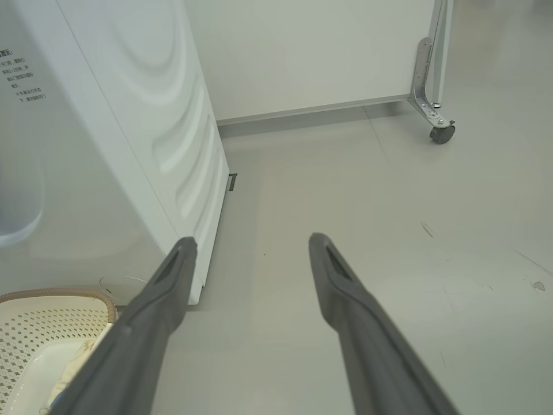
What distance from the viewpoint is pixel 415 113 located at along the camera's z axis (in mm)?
953

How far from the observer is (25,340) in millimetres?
470

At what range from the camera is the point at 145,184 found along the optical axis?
1.203 feet

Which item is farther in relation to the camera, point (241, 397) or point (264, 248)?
point (264, 248)

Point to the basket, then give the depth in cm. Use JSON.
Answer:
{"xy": [1, 340], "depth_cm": 44.1}

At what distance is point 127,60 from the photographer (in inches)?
13.37

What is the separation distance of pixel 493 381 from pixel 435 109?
704 millimetres

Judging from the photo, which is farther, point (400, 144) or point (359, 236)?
point (400, 144)

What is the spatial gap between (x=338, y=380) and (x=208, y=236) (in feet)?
1.146

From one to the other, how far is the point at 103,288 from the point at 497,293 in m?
0.673

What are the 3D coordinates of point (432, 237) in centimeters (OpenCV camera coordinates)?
(31.9, 6.2, 59.8)

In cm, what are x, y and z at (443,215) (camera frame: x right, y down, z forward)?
(36.2, 1.8, 63.6)

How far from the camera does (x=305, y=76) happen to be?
2.672 feet

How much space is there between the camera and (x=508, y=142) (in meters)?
0.787

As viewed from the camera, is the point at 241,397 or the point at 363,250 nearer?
the point at 241,397

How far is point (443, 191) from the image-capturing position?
2.263 feet

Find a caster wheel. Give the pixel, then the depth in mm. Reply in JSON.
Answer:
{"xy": [441, 132], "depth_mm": 796}

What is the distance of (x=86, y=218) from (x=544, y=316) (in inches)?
27.47

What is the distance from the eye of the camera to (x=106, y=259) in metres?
0.410
